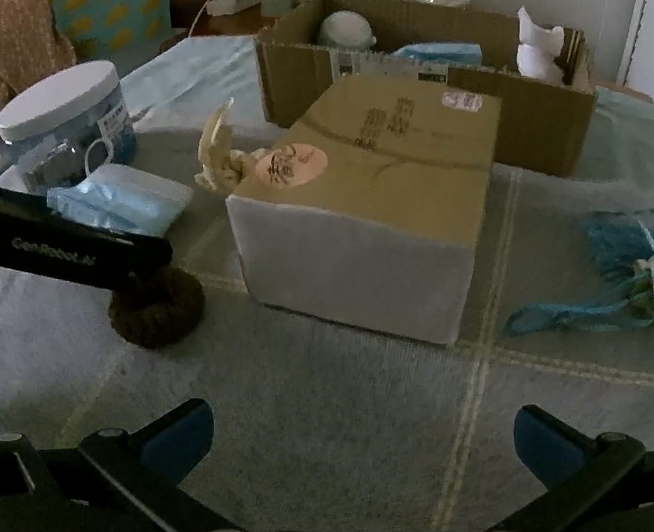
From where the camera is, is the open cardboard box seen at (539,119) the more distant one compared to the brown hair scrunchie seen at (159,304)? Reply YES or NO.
YES.

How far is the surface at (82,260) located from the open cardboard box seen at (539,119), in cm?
25.4 cm.

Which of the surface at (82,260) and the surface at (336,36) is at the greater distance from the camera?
The surface at (336,36).

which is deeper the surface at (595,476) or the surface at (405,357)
The surface at (405,357).

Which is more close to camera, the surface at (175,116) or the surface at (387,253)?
The surface at (387,253).

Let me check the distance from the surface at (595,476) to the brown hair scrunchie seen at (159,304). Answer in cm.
18.7 cm.

